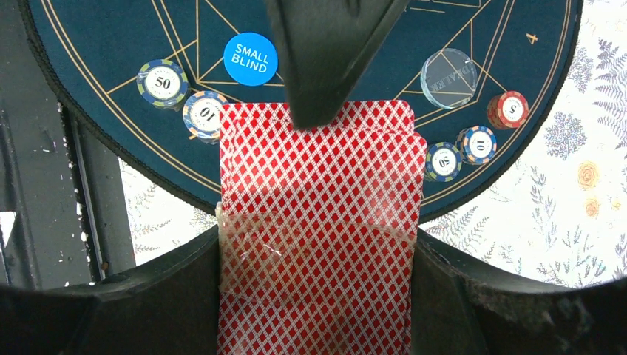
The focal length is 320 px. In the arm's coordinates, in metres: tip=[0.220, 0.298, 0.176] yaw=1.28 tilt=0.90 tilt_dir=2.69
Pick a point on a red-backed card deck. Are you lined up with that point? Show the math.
Red-backed card deck: pixel (330, 177)
Going straight down, the gripper lands at: (314, 220)
Gap right in the picture ≈ -0.004 m
Gap up in the picture ≈ 0.019 m
Picture right, in the arm's axes = (cos(yaw), sin(yaw)) = (cos(1.28), sin(1.28)) = (0.287, 0.958)
Picture up, in the arm's axes = (-sin(yaw), cos(yaw)) = (-0.958, 0.287)
Move = gap right * picture right + gap up * picture up = -0.004 * (0.287, 0.958) + 0.019 * (-0.958, 0.287) = (-0.019, 0.002) m
Goal = tip + move = (0.220, 0.298) + (-0.019, 0.002) = (0.201, 0.300) m
Distance to move = sqrt((-0.019)^2 + 0.002^2) = 0.019 m
Lined up (within 0.02 m)? 0.019 < 0.02, so yes
